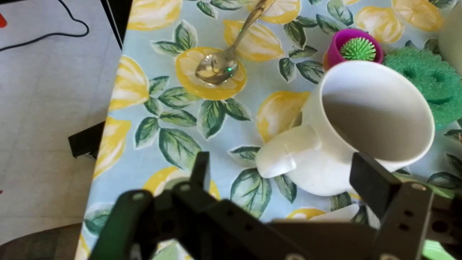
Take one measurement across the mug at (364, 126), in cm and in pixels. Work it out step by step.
True size ≈ 12.0 cm
Edge pixels: (308, 192), (405, 78)
Size in pixels = √((405 - 308)² + (192 - 78)²) = 150 px
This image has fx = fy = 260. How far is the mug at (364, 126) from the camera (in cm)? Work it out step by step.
Depth = focal length · true size / size in pixels = 260 · 12.0 / 150 = 20.8 cm
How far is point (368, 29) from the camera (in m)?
0.36
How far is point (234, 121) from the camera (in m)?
0.27
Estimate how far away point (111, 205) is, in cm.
22.0
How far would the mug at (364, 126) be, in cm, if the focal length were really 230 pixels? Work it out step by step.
Depth = focal length · true size / size in pixels = 230 · 12.0 / 150 = 18.4 cm
